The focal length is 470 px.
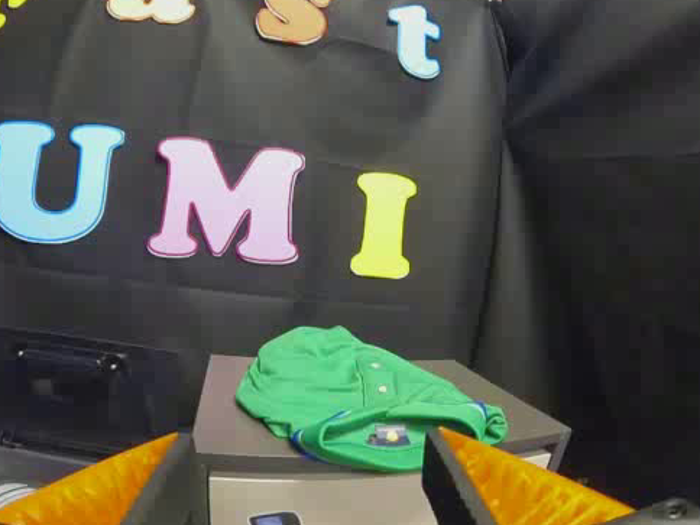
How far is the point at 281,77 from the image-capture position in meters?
1.086

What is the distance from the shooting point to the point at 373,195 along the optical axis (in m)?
1.181

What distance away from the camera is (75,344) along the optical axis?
0.596 m

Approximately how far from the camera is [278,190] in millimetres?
1092

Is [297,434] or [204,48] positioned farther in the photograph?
[204,48]

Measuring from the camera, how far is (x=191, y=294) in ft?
3.334

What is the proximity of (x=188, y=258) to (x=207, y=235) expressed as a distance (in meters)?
0.074

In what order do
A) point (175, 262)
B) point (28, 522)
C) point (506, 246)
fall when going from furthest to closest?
point (506, 246) → point (175, 262) → point (28, 522)

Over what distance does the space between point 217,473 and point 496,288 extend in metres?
0.981

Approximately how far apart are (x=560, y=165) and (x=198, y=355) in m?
0.990

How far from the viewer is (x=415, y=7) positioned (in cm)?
120.1

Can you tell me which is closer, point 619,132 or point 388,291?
point 619,132

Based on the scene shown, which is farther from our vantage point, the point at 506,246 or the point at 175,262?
the point at 506,246

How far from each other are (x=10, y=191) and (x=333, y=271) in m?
0.798

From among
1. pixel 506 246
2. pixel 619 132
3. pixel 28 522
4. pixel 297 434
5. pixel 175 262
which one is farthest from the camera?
pixel 506 246

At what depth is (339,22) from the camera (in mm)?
1132

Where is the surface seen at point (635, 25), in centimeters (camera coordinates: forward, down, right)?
(75.9, -57.1, 63.2)

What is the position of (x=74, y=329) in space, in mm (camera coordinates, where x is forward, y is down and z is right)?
(910, 176, -602)

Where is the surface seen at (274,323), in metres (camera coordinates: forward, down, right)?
(1.088, 0.164, -0.176)

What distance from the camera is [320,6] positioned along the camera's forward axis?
1.111m

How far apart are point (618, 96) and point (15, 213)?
1.356 meters

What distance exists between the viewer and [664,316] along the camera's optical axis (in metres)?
0.751

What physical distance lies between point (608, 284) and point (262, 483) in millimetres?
832
